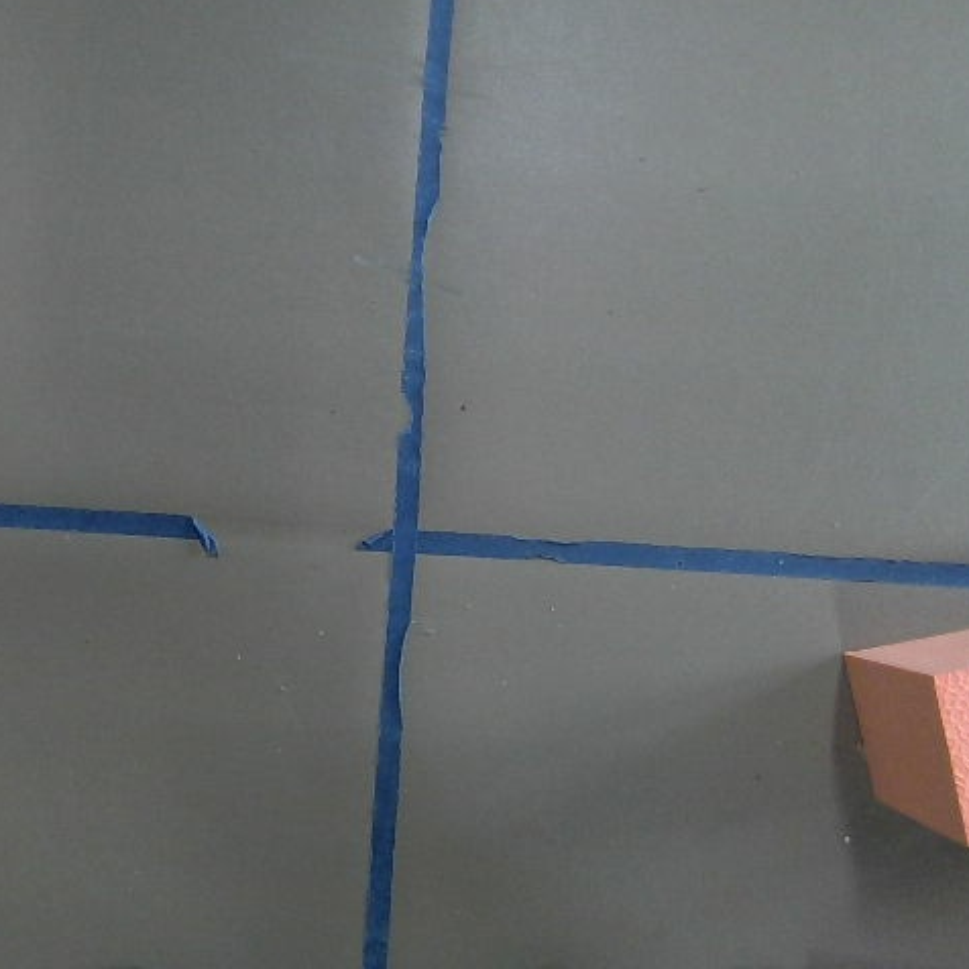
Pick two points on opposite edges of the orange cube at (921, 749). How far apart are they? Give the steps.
Actual size ~ 6.8 cm
Edges: (921, 640), (921, 821)
Size in pixels = 821 - 640 = 181 px
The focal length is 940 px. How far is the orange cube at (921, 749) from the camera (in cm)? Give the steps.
Distance from the camera = focal length * actual size / size in pixels = 940 * 6.8 / 181 = 35.3 cm
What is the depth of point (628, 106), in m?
0.40
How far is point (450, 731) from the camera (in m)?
0.39
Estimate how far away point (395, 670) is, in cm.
39.0
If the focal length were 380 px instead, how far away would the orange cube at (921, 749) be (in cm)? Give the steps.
Distance from the camera = focal length * actual size / size in pixels = 380 * 6.8 / 181 = 14.3 cm
